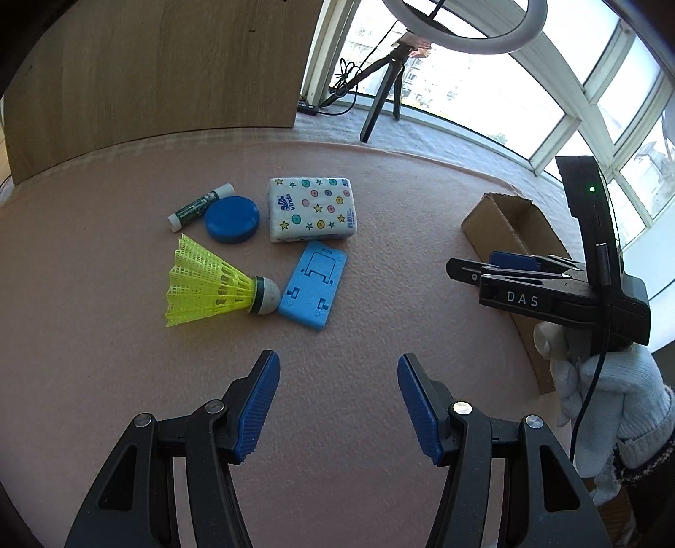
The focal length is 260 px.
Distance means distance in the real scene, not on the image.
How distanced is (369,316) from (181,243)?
0.495ft

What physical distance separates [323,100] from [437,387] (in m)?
0.494

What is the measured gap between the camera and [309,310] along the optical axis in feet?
0.625

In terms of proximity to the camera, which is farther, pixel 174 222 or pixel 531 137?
pixel 531 137

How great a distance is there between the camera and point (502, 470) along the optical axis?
6.60 inches

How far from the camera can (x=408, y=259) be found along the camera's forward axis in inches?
10.12

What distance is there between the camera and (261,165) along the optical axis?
270 millimetres

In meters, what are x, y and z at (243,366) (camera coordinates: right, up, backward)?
(-0.065, -0.054, -0.164)

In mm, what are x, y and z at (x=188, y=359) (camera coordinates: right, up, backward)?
(-104, -50, -153)

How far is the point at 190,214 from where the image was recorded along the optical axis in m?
0.196

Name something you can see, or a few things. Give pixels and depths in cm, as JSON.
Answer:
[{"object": "blue phone stand", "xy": [314, 287], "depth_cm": 20.3}, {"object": "yellow shuttlecock", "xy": [211, 287], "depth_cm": 14.3}, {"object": "blue round lid", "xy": [232, 219], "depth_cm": 20.5}, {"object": "glue stick", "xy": [201, 207], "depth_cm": 20.2}, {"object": "tissue pack", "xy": [312, 209], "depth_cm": 20.9}, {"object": "pink mat", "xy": [380, 202], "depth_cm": 29.1}]

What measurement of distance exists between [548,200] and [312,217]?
0.877 m

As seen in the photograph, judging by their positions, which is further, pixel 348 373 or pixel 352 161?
pixel 352 161

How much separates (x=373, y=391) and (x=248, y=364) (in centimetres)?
9.2

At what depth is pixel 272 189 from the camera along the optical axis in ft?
0.659

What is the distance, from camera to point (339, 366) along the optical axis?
18.4 cm

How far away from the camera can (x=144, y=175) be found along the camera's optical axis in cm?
21.8

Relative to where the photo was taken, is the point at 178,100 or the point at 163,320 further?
the point at 178,100
